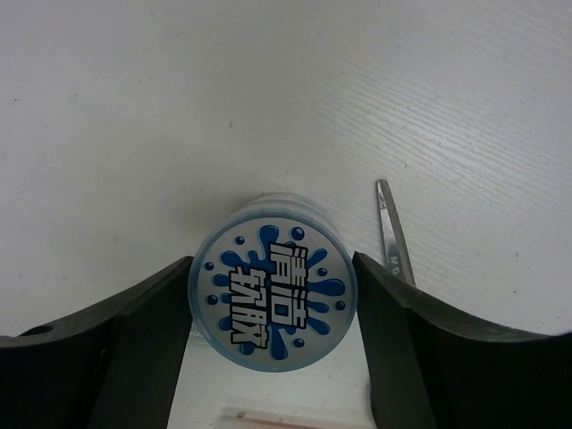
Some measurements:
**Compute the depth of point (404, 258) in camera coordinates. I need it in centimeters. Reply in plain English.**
The camera sees point (404, 258) at a depth of 19.6 centimetres.

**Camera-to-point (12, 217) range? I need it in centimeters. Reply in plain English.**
The depth of point (12, 217) is 20.0 centimetres.

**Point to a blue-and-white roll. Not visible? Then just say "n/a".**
(273, 299)

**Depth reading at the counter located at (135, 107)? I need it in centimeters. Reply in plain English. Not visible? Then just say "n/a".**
The camera depth at the counter located at (135, 107) is 18.9 centimetres.

